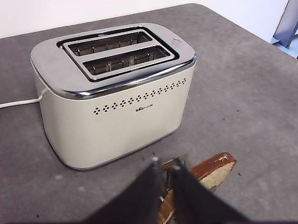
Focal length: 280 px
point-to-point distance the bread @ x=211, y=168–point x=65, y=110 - 8.3 inches.
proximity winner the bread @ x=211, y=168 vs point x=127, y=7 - The bread @ x=211, y=168.
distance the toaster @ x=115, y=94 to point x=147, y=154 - 7.1 inches.
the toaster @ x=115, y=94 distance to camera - 15.4 inches.
